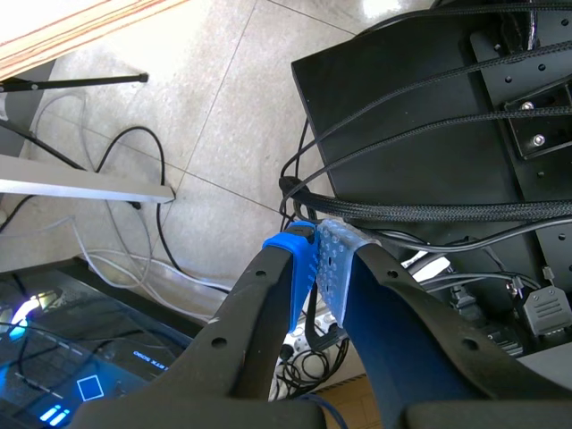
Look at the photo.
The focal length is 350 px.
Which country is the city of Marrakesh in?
Marrakesh is in Morocco.
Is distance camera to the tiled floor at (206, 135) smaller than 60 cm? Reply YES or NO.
NO
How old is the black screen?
The photo can't show how old the screen is.
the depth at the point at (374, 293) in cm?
8.9 cm
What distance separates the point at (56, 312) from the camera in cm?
77.1 cm
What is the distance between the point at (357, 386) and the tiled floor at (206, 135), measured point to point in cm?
68.7 cm
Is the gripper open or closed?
It's closed.
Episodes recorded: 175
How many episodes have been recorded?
175 episodes
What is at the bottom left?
It's a dark, glossy screen showing some blue shapes.
